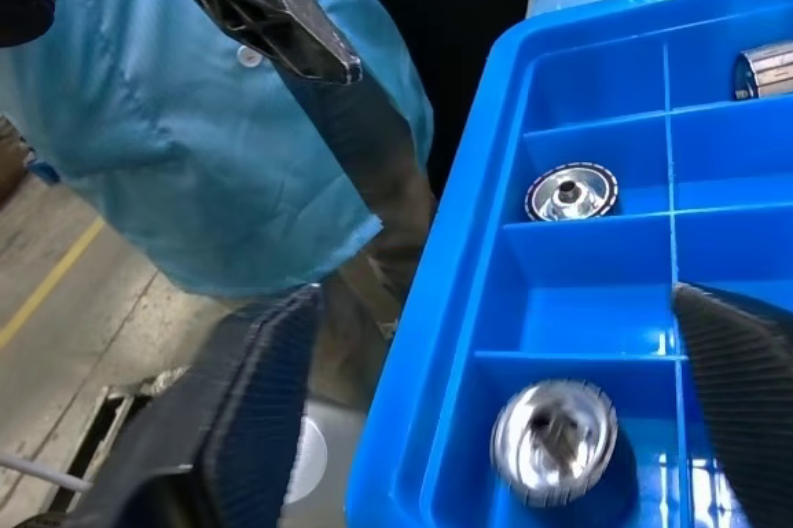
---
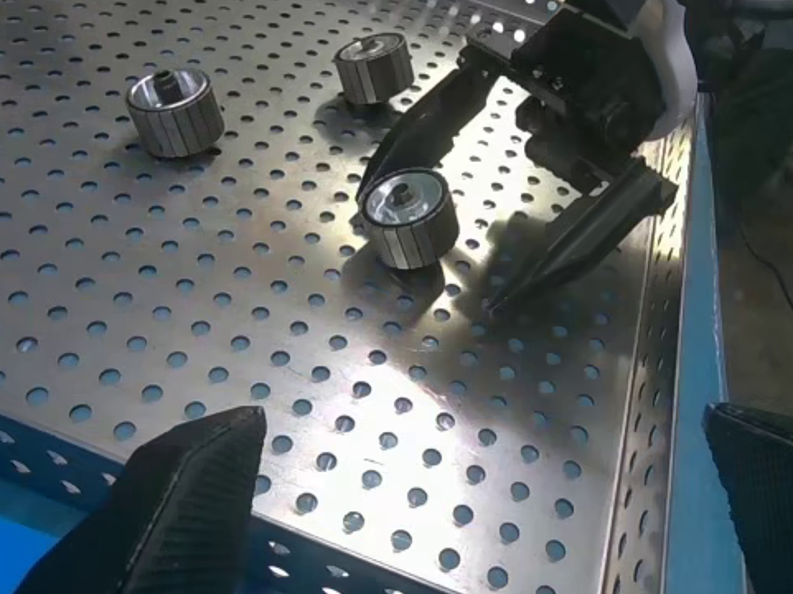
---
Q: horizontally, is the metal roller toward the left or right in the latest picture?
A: Left
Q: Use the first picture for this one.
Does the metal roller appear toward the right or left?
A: Right
